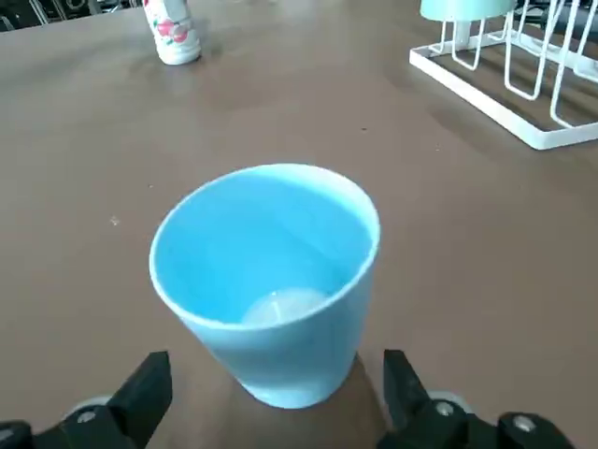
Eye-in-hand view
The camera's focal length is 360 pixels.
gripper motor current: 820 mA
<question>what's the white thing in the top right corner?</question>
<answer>a white wire rack</answer>
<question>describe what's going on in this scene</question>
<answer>a light blue cup stands upright on a brown tabletop, with two black gripper fingers at the bottom of the view. behind it there's a white item with a pink and green print on the left, and a white wire rack with a mint green object on the right.</answer>
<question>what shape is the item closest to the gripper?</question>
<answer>it's round and tapered, wider at the open top than at the base.</answer>
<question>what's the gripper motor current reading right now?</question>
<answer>the gripper motor current is 820 mA.</answer>
<question>Looking at this photo, would you say the cup at pixel (x=269, y=282) is nearer to the camera than pixel (x=527, y=424)? Answer yes or no.</question>
<answer>no</answer>
